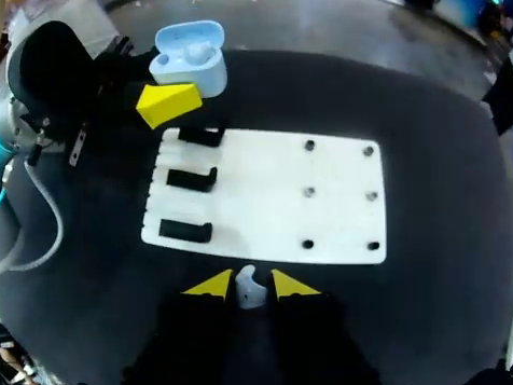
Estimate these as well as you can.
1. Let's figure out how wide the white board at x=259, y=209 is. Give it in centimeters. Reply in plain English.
Approximately 15.7 centimetres.
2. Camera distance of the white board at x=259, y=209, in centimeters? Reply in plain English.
26.0 centimetres from the camera.
